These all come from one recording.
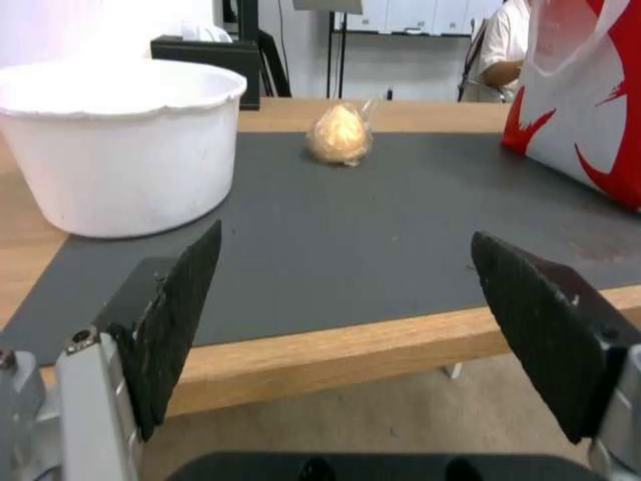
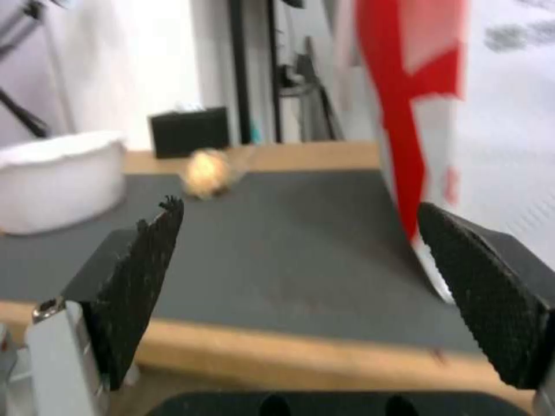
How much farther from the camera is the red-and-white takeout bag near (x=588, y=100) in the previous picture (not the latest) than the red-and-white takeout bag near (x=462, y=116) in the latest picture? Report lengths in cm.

19.3 centimetres

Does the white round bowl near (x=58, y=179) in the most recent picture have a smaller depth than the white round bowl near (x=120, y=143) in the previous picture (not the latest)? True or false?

false

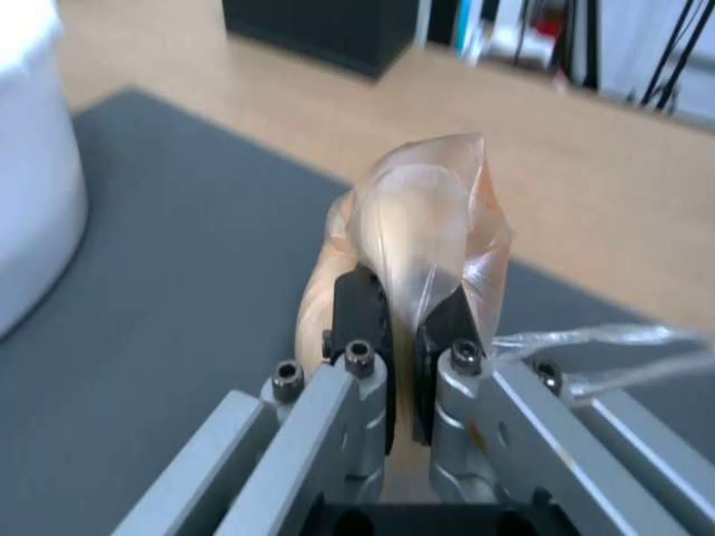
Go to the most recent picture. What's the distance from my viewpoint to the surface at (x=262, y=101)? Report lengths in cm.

33.6 centimetres

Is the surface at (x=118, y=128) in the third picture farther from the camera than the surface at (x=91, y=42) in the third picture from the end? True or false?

false

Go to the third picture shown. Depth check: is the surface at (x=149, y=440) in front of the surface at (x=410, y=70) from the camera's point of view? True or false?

true

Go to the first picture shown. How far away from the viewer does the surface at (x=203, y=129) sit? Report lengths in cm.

30.3 centimetres

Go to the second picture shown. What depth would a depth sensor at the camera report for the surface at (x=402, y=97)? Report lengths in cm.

26.6 centimetres

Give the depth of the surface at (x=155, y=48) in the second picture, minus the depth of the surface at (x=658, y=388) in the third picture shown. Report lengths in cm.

71.0 centimetres

